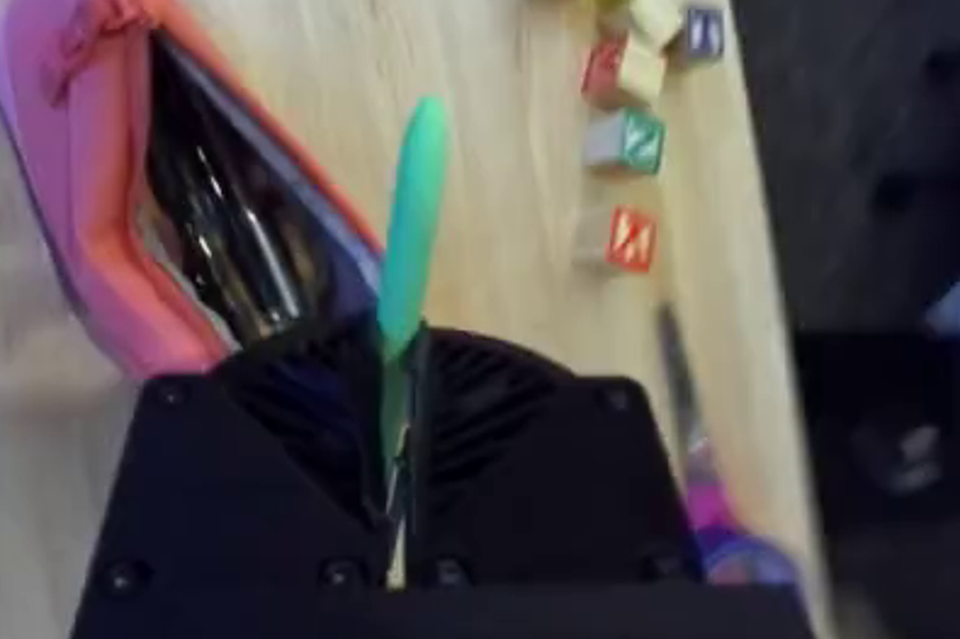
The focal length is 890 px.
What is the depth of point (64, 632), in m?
0.354
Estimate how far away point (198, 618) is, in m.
0.112
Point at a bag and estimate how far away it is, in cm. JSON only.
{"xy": [212, 246], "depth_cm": 36.2}
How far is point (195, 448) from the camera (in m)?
0.151
